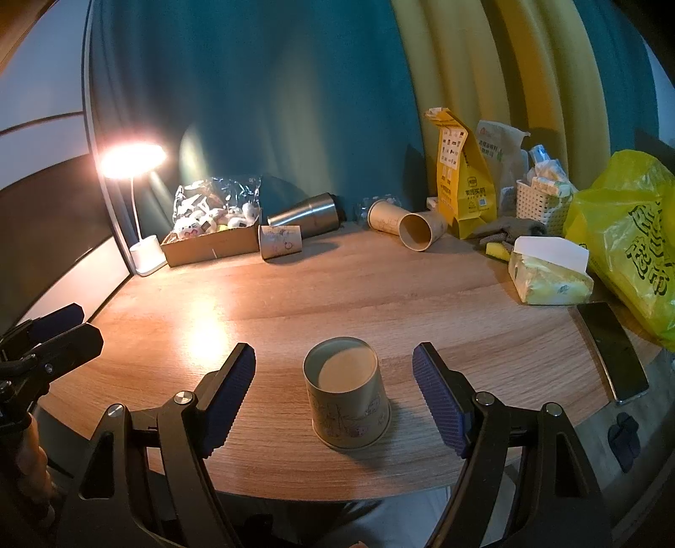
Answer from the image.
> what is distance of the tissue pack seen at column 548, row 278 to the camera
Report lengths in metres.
Close to 0.26 m.
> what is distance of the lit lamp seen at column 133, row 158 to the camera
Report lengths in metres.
Close to 0.45 m.
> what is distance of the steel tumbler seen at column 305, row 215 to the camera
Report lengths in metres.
Close to 0.56 m.
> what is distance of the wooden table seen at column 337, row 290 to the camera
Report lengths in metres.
Close to 0.40 m.
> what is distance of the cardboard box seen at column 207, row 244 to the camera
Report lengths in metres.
Close to 0.55 m.
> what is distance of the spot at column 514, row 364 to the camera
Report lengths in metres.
Close to 0.22 m.
